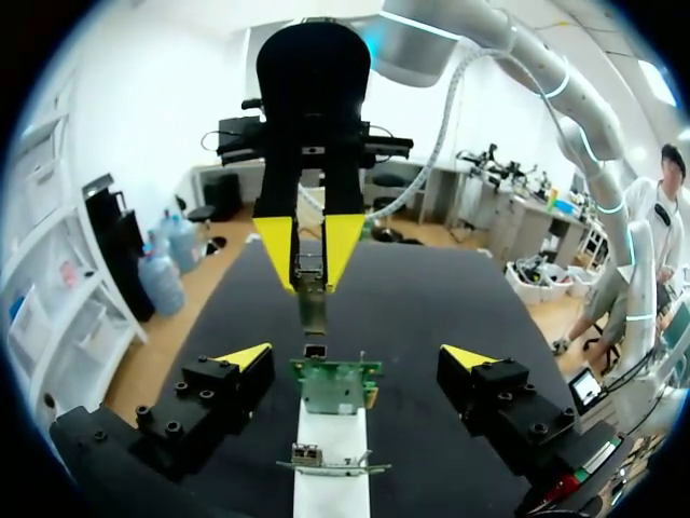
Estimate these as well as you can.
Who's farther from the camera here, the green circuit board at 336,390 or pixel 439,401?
Pixel 439,401.
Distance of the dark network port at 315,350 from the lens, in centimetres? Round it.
16 cm.
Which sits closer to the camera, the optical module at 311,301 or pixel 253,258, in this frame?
The optical module at 311,301.
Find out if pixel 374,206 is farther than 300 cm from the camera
No.
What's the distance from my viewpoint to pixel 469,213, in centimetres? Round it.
241 cm.
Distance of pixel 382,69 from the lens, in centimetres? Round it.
18 cm.
